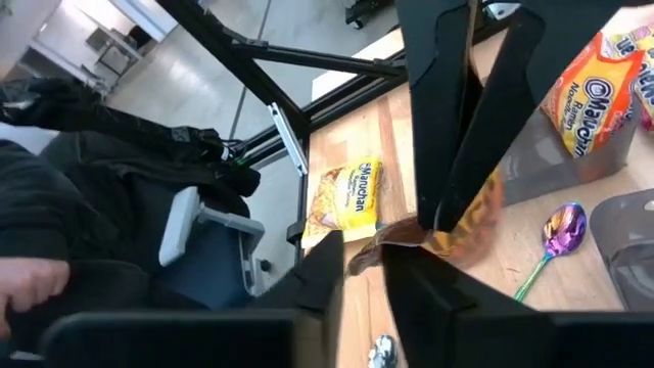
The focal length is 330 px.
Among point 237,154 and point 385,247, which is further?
point 237,154

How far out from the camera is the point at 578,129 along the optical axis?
1.050ft

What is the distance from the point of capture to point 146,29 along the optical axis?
204.64 inches

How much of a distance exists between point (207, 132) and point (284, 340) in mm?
815

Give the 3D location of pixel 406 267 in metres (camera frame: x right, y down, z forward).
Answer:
(0.019, 0.020, 0.080)

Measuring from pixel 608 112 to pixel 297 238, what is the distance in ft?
1.414

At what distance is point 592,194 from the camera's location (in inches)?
13.28

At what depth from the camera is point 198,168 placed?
3.696ft

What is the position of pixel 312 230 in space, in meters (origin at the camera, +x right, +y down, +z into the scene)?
(-0.025, 0.068, 0.511)

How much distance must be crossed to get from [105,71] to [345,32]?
13.674 ft

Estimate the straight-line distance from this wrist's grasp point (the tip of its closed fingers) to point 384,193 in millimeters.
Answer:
400

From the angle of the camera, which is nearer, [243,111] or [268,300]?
[268,300]

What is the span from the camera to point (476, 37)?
53.7 centimetres

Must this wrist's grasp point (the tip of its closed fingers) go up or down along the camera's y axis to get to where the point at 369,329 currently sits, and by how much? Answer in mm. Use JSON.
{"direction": "down", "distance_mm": 158}

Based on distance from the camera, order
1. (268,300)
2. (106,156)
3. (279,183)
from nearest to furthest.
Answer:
1. (268,300)
2. (106,156)
3. (279,183)

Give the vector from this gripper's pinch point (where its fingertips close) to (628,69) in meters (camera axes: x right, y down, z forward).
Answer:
(0.227, -0.111, 0.149)

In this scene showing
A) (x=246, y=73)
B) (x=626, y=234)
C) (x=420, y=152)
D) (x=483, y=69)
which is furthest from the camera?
(x=246, y=73)

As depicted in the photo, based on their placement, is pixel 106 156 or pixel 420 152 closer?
pixel 420 152

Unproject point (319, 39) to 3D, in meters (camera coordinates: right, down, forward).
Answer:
(-0.080, -1.281, 2.869)

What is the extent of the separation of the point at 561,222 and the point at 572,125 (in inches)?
3.82

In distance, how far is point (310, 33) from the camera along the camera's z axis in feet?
10.011

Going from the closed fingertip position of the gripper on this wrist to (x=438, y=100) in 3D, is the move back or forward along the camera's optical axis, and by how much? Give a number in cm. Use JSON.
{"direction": "back", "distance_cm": 3.0}

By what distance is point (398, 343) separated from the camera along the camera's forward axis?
0.375 m

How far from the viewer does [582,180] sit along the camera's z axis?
0.341m

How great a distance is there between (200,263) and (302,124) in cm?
76.5

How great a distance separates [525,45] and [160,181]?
1.138 meters

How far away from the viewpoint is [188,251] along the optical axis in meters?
1.272
